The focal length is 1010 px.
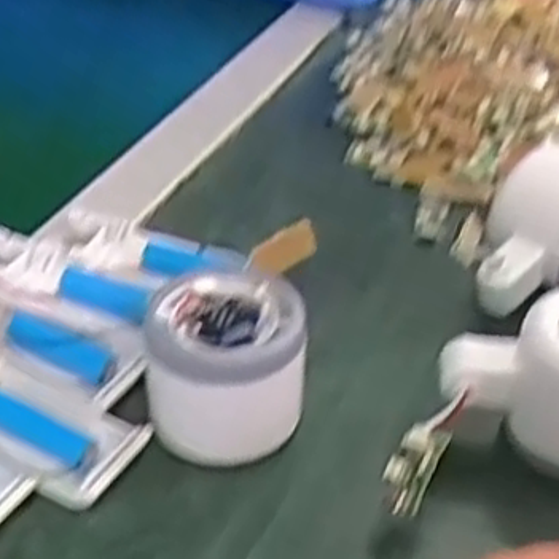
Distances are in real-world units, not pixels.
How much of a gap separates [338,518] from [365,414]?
0.059 metres

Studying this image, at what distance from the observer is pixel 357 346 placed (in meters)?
0.444

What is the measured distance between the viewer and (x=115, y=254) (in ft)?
1.530

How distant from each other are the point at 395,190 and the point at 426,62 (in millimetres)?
117

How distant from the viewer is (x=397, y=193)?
0.539 metres

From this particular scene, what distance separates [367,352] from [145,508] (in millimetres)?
131

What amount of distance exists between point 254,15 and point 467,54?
0.648ft

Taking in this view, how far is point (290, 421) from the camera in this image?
385 millimetres

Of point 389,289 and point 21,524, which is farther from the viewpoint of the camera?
point 389,289

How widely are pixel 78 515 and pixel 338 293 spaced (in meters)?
0.164

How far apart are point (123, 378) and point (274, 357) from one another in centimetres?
6.9

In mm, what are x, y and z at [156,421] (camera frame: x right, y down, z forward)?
(-47, 54, 379)

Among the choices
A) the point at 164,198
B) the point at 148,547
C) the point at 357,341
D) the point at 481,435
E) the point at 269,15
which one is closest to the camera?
the point at 148,547

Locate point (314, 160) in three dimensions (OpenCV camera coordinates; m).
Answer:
(0.019, -0.065, 0.566)

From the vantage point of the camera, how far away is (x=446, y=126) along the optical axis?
56.3 cm

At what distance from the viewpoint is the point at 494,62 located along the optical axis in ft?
1.970

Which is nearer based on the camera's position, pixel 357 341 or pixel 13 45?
pixel 357 341

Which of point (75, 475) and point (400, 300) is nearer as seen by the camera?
point (75, 475)

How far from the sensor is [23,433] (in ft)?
1.230

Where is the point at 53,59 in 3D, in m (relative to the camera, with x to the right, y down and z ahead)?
(-0.193, -0.186, 0.868)

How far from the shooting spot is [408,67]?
62.0 centimetres

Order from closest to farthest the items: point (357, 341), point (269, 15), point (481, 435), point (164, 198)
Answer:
point (481, 435)
point (357, 341)
point (164, 198)
point (269, 15)

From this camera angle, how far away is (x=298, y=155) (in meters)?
0.576
